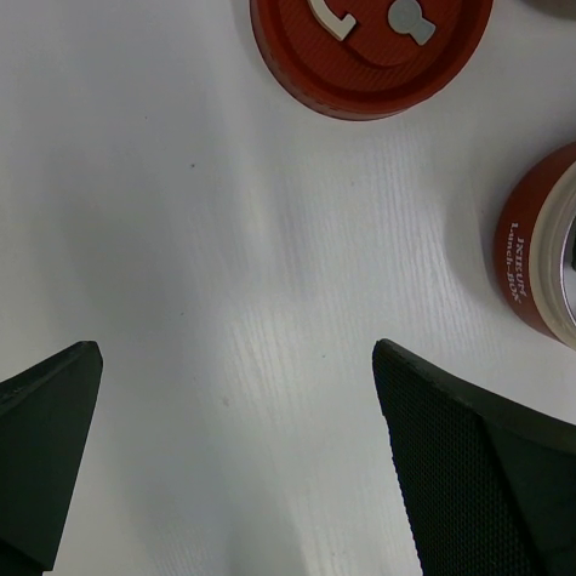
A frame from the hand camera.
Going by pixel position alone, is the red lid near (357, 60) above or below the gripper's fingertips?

above

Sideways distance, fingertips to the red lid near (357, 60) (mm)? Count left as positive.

-60

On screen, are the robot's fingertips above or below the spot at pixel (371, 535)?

above

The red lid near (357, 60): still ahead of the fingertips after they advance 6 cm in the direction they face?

yes

